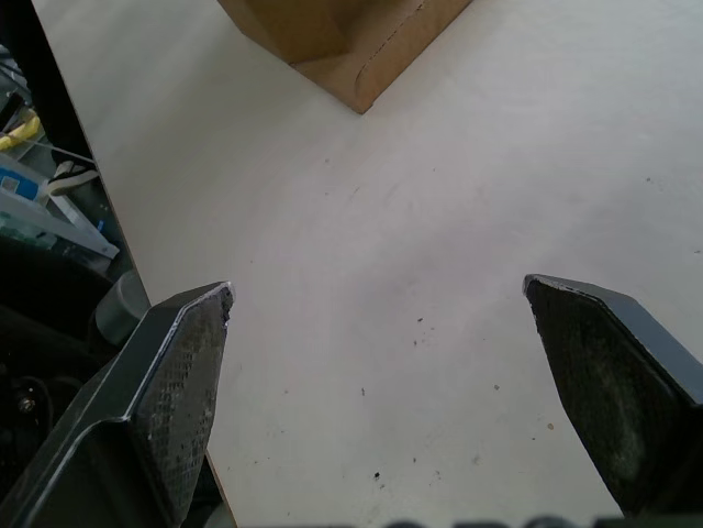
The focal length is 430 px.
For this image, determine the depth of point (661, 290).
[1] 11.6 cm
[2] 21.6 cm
[1] 11.6 cm
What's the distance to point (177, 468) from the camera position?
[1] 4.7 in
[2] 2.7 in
[2] 2.7 in
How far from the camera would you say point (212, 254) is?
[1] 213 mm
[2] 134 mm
[1] 213 mm
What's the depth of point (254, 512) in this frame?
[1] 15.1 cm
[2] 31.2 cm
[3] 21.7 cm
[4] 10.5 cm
[1] 15.1 cm
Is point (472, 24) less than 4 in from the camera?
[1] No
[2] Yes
[1] No
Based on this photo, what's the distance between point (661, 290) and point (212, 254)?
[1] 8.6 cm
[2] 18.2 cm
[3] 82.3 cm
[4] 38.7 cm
[2] 18.2 cm
